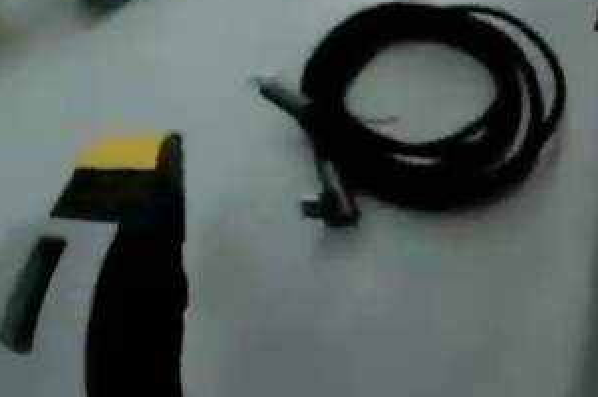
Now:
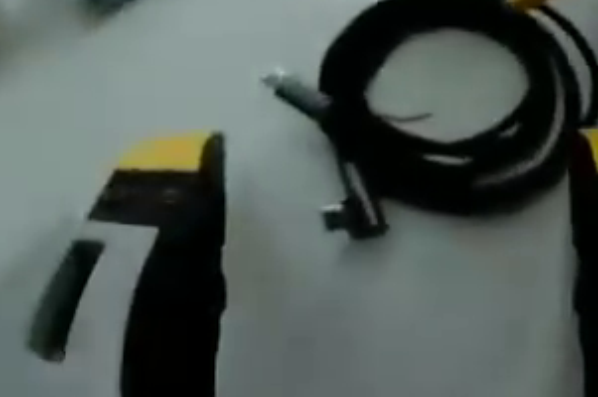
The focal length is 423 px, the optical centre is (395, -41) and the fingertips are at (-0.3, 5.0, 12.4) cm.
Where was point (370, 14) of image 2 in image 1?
[349, 24]
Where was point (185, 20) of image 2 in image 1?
[178, 23]
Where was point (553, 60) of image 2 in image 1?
[519, 69]
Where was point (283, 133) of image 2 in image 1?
[265, 130]
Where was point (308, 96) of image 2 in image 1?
[290, 96]
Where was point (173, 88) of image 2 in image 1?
[165, 86]
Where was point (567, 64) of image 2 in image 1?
[532, 73]
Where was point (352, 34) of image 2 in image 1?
[332, 42]
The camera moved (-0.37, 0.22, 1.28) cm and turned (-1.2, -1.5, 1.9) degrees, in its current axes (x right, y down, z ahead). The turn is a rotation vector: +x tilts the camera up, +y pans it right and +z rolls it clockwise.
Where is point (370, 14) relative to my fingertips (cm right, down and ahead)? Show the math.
Match in image 1: (349, 24)
Lens distortion: small
Corrected for the turn = (349, 24) rotated by (1.2, 1.5, -1.9) degrees = (362, 16)
Parallax in x = 362 − 370 = -8 px, too small to triangulate
Depth ≈ 18.5 cm
Right of the camera = (x − centre x) × depth ÷ focal length = (370 − 395) × 18.5 ÷ 423 = -1.1 cm
Down from the camera = (y − centre y) × depth ÷ focal length = (14 − (-41)) × 18.5 ÷ 423 = 2.4 cm
Offset = (right, down, depth) − fingertips = (-1.1, 2.4, 18.5) − (-0.3, 5.0, 12.4) = (-0.8, -2.6, 6.1) cm
Would the fingertips close on that exact spot? no
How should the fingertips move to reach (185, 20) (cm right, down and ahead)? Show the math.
Match in image 1: (178, 23)
Lens distortion: too large to triangulate
Depth ≈ 18.4 cm
Right of the camera ≈ -10.1 cm
Down from the camera ≈ 3.0 cm
Offset = (right, down, depth) − fingertips = (-10.1, 3.0, 18.4) − (-0.3, 5.0, 12.4) = (-9.8, -2.0, 6.0) cm
Would the fingertips close on that exact spot? no
